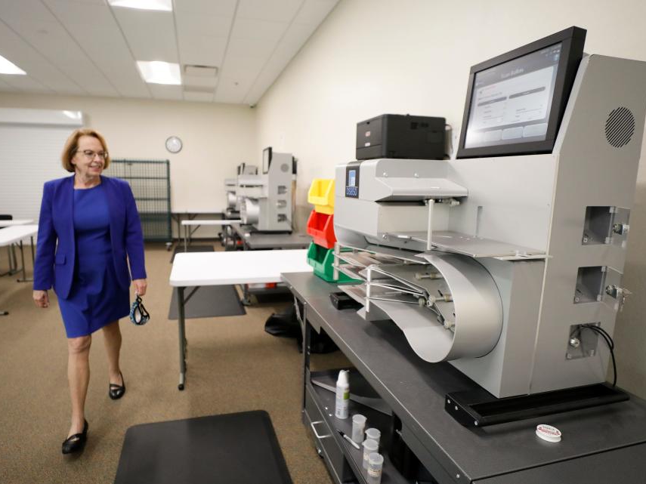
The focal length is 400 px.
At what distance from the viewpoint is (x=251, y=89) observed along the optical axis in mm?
6963

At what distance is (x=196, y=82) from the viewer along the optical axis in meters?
6.54

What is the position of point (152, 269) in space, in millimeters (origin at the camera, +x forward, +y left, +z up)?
(6049, 2531, -415)

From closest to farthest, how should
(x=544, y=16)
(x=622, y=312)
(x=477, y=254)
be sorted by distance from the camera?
(x=477, y=254) → (x=622, y=312) → (x=544, y=16)

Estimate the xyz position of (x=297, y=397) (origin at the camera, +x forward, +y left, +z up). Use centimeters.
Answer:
(252, 16, -97)

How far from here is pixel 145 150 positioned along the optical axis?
26.8ft

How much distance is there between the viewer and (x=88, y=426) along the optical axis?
2158 millimetres

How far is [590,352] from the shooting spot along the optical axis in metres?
1.11

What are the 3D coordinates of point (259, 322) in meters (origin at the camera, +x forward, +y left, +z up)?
(3.80, 0.59, -0.76)

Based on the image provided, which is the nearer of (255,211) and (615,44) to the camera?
(615,44)

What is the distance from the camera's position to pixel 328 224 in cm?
234

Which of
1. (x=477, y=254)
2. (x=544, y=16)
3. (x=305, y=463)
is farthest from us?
(x=305, y=463)

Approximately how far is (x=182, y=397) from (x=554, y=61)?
2532 millimetres

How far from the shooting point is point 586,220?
1.07 metres

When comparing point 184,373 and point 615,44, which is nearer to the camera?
point 615,44

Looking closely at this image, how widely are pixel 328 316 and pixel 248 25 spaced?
353cm

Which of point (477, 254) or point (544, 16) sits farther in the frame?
point (544, 16)

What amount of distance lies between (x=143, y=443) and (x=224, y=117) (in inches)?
293

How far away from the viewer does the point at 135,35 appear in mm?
4429

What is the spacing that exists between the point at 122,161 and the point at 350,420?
786cm

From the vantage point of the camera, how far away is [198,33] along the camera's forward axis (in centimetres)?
434

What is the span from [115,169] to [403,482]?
8302 millimetres

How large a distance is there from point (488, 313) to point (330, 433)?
104 cm
